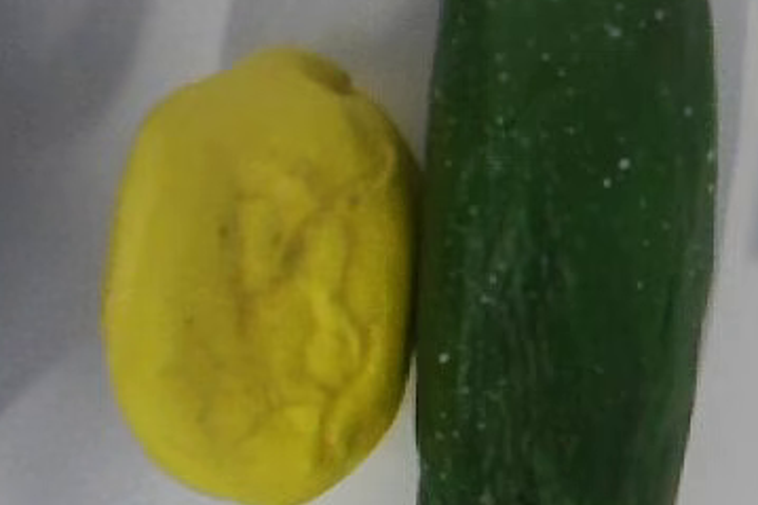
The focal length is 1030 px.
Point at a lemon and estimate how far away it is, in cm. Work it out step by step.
Location: (262, 339)
Endpoints: (107, 271), (411, 285)
Apparent span = √((411 - 107)² + (285 - 271)²) = 304 px
Real span ≈ 4.3 cm
Distance from the camera = focal length × real span / apparent span = 1030 × 4.3 / 304 = 14.6 cm
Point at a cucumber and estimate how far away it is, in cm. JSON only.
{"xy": [554, 421], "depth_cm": 14.0}
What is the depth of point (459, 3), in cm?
13.8
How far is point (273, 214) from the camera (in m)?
0.139
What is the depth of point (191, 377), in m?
0.145
